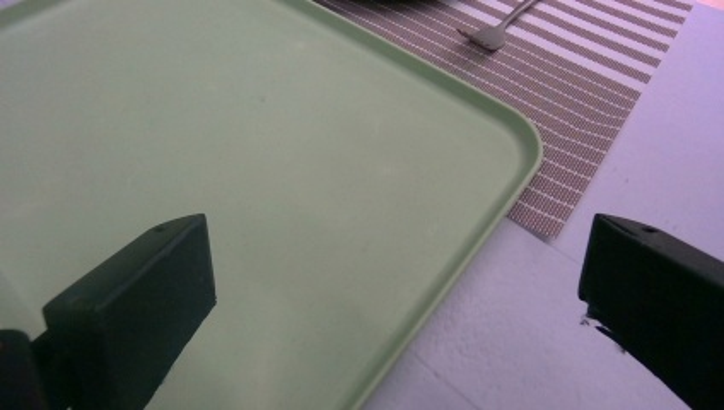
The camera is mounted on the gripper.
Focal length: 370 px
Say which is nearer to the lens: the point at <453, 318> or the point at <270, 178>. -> The point at <453, 318>.
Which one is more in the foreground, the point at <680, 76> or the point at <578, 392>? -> The point at <578, 392>.
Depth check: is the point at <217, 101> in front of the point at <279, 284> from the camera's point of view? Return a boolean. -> False
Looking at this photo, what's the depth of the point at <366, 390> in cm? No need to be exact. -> 15 centimeters.
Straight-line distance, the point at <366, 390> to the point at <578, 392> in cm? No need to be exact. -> 9 centimeters.
